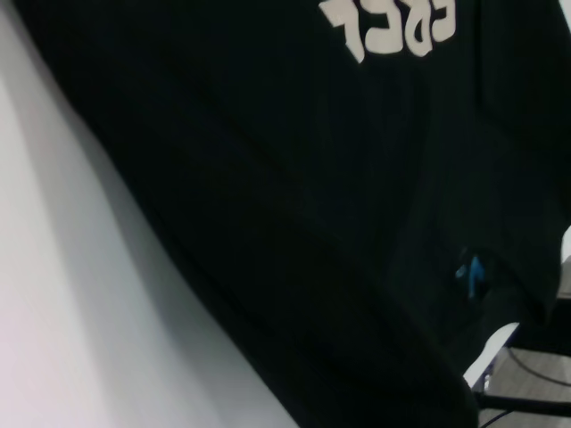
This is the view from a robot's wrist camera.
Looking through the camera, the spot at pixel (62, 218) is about 16.2 centimetres away.
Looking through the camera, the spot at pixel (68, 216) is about 16.4 centimetres away.
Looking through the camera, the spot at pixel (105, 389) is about 16.6 centimetres away.
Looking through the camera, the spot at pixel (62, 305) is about 15.9 centimetres away.
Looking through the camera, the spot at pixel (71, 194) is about 16.5 centimetres away.
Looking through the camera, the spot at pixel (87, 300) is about 16.5 centimetres away.
